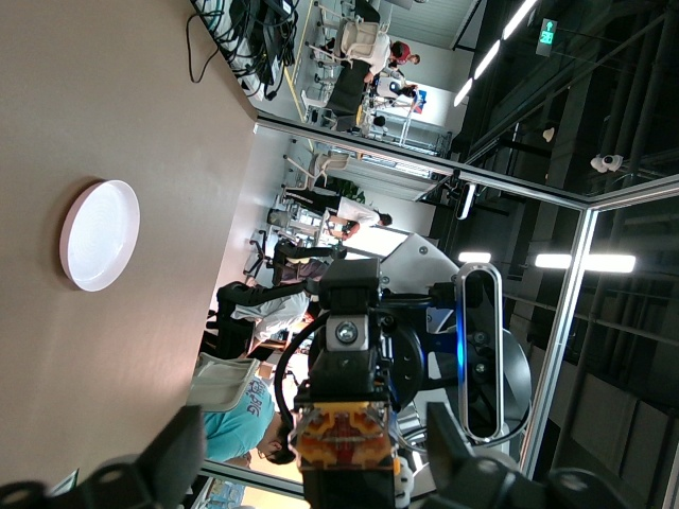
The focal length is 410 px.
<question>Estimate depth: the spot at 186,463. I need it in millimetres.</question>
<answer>134 mm</answer>
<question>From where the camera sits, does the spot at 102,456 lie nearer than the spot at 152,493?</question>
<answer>No</answer>
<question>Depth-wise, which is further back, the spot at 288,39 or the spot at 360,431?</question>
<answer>The spot at 288,39</answer>
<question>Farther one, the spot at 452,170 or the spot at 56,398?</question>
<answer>The spot at 452,170</answer>
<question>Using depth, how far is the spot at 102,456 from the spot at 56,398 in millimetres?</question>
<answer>275 mm</answer>
